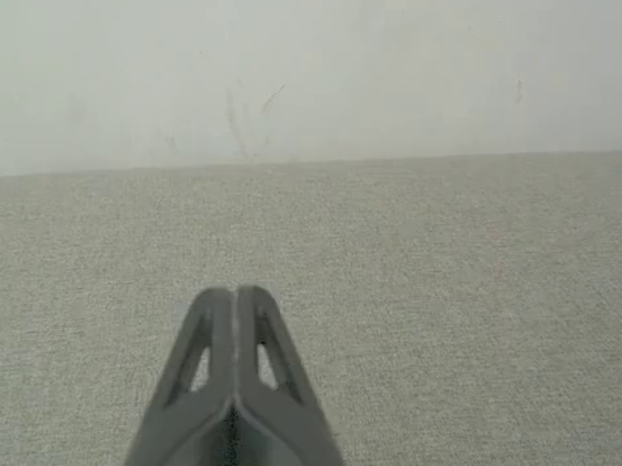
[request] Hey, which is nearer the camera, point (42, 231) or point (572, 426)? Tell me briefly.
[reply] Point (572, 426) is closest.
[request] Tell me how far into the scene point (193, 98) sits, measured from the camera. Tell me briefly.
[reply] About 58.4cm.
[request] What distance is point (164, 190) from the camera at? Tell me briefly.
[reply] Point (164, 190) sits about 42.1cm away.
